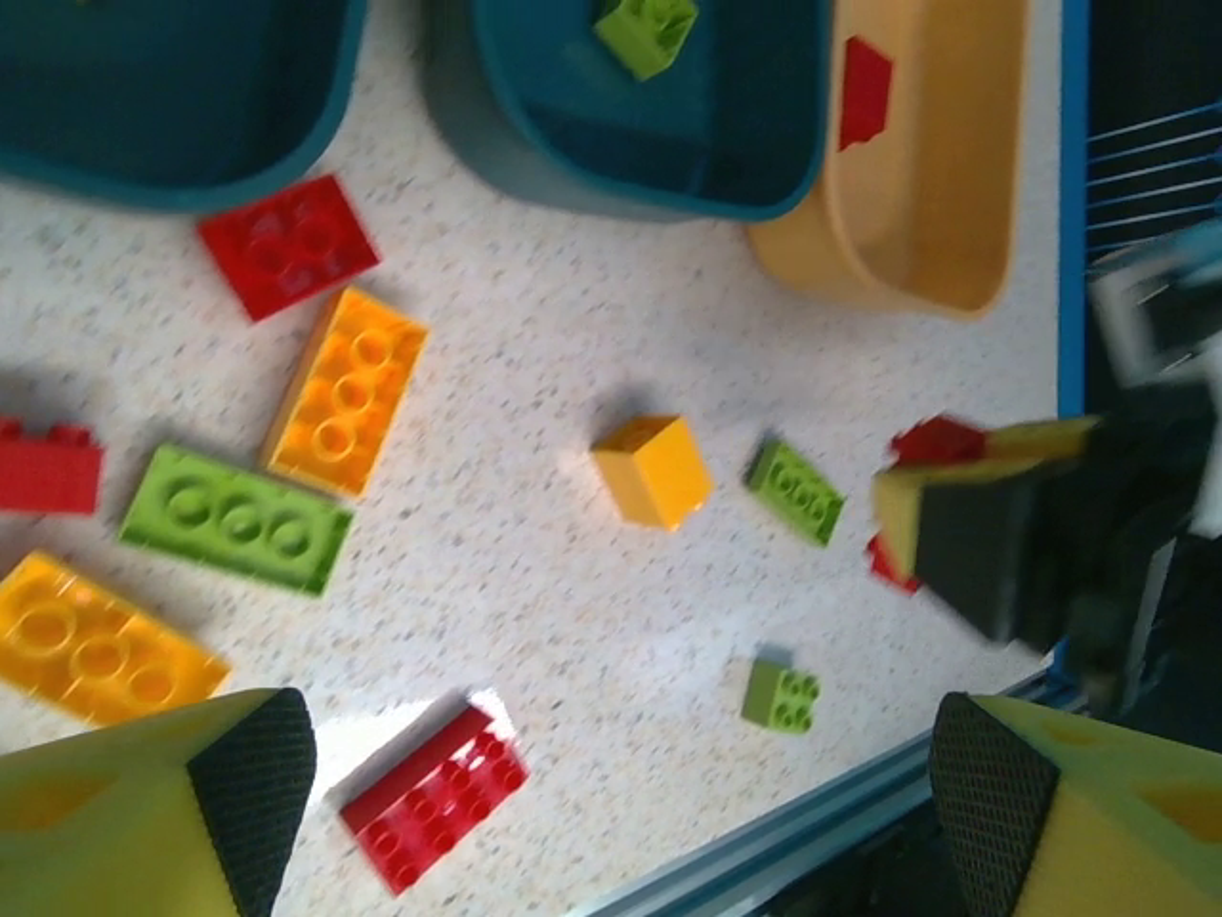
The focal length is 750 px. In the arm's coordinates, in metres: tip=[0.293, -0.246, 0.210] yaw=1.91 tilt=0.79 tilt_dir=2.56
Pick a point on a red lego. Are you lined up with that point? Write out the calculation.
Red lego: pixel (863, 90)
Going straight down, the gripper lands at: (265, 550)
Offset right in the image ~ 0.274 m
Offset up in the image ~ 0.213 m
Image right, in the arm's axes = (cos(yaw), sin(yaw)) = (cos(1.91), sin(1.91)) = (-0.333, 0.943)
Image up, in the arm's axes = (-sin(yaw), cos(yaw)) = (-0.943, -0.333)
Move = offset right * image right + offset up * image up = 0.274 * (-0.333, 0.943) + 0.213 * (-0.943, -0.333) = (-0.292, 0.187) m
Goal = tip + move = (0.293, -0.246) + (-0.292, 0.187) = (0.001, -0.059) m
Distance to move = sqrt((-0.292)**2 + 0.187**2) = 0.347 m
Lined up (within 0.02 m)? 0.347 >= 0.02, so no
